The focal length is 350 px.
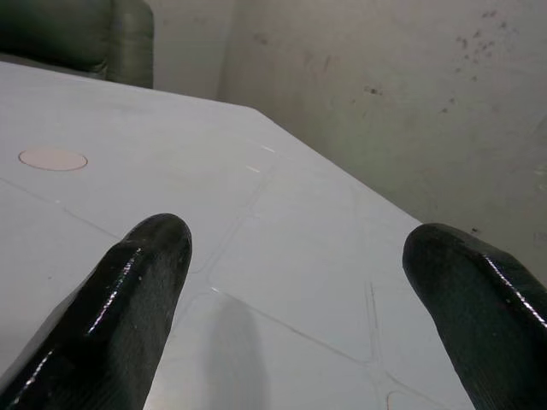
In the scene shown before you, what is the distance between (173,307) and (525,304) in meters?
0.077

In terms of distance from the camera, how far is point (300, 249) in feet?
0.931

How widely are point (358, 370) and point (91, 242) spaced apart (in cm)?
17.4

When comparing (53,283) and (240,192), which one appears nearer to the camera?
(53,283)

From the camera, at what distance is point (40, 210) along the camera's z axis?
0.228 metres

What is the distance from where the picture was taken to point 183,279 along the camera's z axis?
0.097 m

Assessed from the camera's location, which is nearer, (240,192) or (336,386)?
(336,386)

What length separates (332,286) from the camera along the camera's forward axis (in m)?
0.249

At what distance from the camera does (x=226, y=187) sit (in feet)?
1.160

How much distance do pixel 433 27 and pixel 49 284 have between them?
0.887m

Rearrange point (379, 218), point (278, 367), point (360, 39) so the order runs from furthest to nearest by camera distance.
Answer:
point (360, 39)
point (379, 218)
point (278, 367)

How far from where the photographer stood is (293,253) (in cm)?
27.5

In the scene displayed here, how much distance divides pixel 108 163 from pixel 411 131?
0.692m

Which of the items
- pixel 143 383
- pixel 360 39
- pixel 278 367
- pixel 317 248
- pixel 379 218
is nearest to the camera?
pixel 143 383

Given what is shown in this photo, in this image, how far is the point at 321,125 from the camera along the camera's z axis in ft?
3.271

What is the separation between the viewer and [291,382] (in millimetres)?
166

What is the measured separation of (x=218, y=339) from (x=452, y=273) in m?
0.130

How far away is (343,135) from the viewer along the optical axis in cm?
93.7

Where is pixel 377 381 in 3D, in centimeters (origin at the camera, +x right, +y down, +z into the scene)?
(5.1, 9.4, 18.2)

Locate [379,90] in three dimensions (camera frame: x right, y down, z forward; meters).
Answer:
(0.247, -0.278, 0.862)

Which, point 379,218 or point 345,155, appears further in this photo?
point 345,155

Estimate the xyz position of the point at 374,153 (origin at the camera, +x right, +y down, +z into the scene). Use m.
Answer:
(0.236, -0.124, 0.868)
